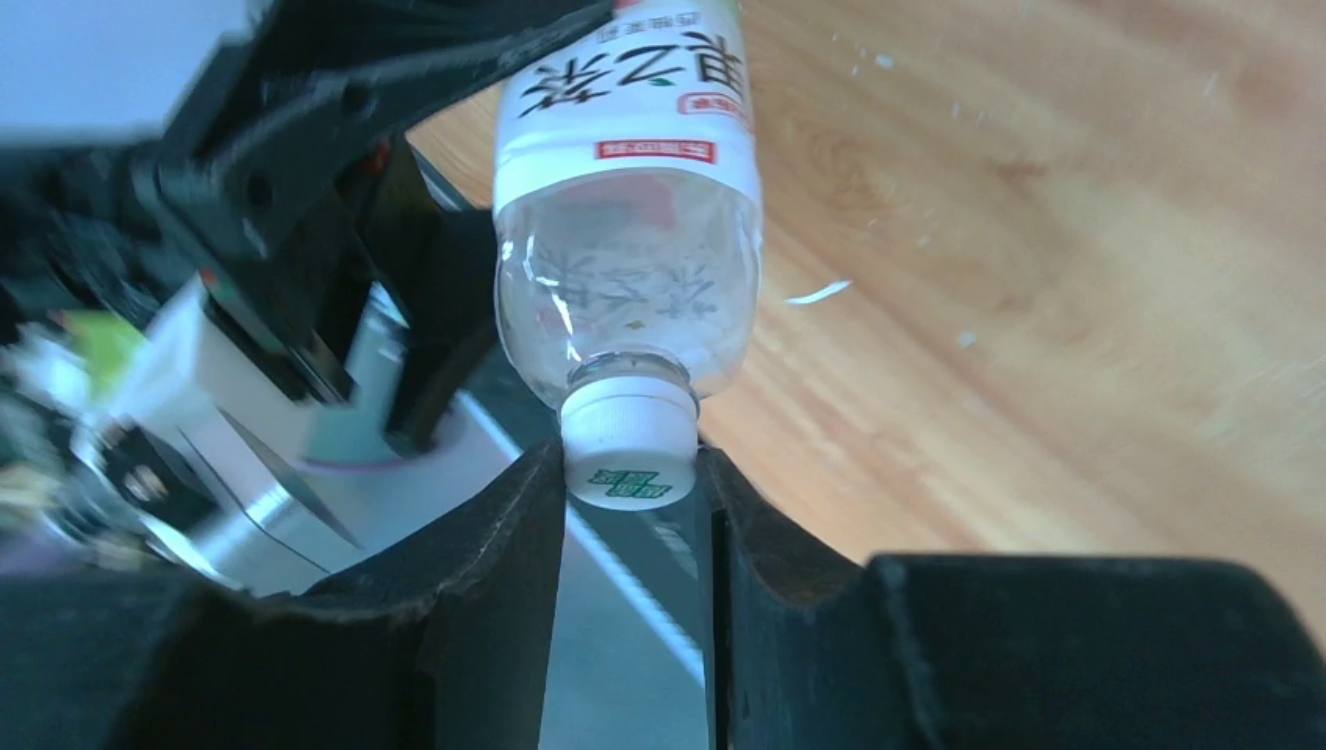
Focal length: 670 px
In the real world, how wide is the white cap (cm)? -> 2.9
How far from the bottle at (629, 236) is the white cap at (629, 446) (cm)? -> 4.9
Along the viewing direction, how far away is the white cap (cm)? -> 14.1
